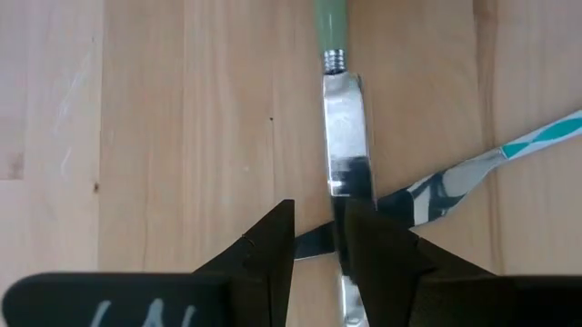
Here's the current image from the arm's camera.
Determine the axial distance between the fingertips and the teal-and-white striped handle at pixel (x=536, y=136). 23 mm
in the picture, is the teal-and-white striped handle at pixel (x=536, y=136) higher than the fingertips yes
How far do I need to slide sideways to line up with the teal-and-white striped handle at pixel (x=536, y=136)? right by 92 mm
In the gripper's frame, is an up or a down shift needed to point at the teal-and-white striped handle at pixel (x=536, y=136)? up
